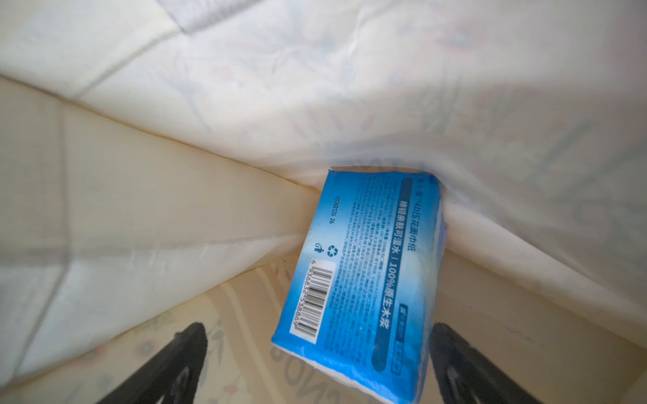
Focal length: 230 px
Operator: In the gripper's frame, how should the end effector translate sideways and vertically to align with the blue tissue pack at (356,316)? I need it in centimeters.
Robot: right by 2.3, down by 2.6
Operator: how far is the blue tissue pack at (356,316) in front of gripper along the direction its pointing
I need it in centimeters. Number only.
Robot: 2.9
